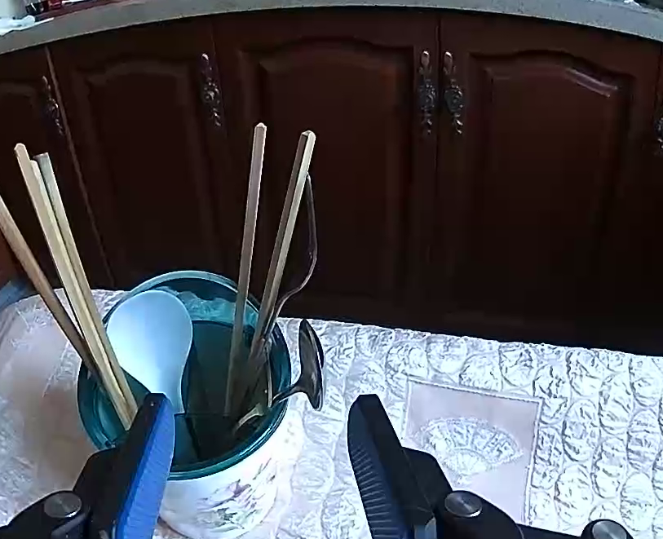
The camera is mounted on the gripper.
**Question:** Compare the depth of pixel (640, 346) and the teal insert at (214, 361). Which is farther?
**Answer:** pixel (640, 346)

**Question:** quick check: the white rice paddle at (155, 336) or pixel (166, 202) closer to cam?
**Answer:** white rice paddle at (155, 336)

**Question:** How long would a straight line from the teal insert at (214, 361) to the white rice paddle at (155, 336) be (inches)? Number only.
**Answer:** 1.6

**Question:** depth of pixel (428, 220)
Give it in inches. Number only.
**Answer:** 38.1

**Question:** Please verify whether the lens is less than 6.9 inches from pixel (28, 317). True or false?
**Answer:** false

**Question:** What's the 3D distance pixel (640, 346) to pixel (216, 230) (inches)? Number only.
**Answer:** 40.1

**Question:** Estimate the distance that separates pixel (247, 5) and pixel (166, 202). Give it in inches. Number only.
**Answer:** 19.2

